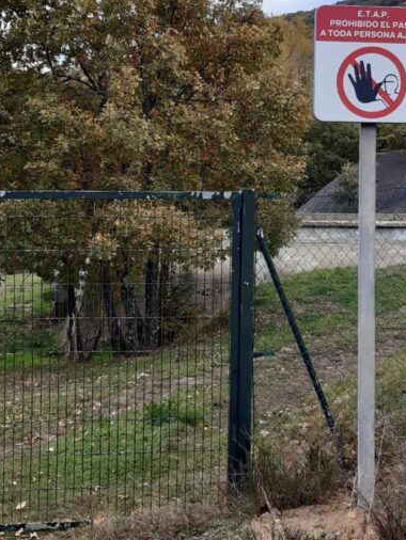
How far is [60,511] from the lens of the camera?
5475mm

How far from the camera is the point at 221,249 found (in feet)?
21.7

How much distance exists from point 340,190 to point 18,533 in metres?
23.3

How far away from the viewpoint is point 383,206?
25977 mm

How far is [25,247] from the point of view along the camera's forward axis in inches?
304

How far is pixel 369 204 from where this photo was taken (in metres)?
4.52

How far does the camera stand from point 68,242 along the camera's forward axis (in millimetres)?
8659

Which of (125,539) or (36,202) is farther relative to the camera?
(36,202)

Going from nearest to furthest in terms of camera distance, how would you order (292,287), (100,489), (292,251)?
(100,489)
(292,287)
(292,251)

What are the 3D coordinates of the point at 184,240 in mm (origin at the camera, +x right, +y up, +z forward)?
(-175, 284, 7682)

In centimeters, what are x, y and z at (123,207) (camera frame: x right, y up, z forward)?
(-98, 78, 998)

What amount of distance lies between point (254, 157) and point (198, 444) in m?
6.60

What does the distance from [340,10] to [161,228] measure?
116 inches

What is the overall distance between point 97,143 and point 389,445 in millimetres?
6765

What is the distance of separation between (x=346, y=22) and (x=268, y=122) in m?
8.13

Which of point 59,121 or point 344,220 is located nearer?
point 59,121

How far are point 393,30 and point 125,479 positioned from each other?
348 cm

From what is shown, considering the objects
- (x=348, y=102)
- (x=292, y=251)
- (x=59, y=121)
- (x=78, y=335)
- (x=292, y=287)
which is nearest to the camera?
(x=348, y=102)

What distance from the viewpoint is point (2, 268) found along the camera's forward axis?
6870mm

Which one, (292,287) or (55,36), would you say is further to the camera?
(292,287)

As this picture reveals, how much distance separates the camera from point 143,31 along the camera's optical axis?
11.4 metres

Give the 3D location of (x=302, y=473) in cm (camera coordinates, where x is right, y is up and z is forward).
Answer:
(59, -119, 479)

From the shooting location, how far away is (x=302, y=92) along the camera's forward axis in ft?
42.4
